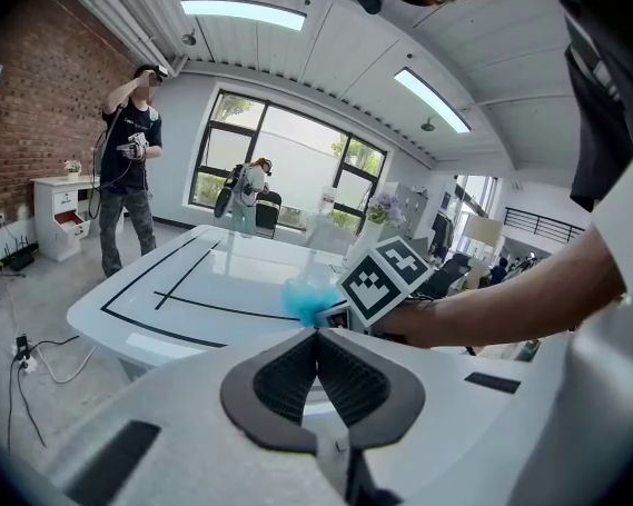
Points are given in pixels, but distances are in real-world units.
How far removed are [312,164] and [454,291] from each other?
3871mm

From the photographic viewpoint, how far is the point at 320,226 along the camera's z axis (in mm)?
1536

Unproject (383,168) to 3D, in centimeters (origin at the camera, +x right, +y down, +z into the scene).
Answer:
(145.3, -182.4, 326.9)

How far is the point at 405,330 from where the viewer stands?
7.24 inches

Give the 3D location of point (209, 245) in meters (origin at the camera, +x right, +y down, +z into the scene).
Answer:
(-0.330, -0.022, 0.469)

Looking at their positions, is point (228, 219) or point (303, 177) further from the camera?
point (303, 177)

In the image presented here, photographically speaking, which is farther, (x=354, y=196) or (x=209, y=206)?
(x=354, y=196)

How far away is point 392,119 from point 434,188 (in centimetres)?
213.8

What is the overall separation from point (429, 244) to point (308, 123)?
3.565 meters

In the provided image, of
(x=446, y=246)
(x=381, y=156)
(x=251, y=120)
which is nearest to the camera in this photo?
(x=251, y=120)

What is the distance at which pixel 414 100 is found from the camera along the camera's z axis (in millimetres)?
1672

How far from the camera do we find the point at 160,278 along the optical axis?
253 mm

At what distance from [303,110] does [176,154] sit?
234.8 centimetres

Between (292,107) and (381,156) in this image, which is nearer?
(292,107)

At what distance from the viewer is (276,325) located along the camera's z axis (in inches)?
10.60

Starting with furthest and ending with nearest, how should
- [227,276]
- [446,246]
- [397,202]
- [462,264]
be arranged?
[446,246] > [462,264] > [397,202] > [227,276]

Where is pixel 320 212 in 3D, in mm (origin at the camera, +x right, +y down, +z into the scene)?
(75, -673, 2774)

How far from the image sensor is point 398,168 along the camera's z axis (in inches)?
124.09

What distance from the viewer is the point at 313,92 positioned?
213.8 centimetres

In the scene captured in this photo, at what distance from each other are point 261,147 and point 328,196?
153.0 cm

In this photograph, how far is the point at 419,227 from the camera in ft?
10.868

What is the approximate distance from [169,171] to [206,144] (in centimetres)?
81.3

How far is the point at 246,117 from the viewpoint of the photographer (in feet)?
7.756
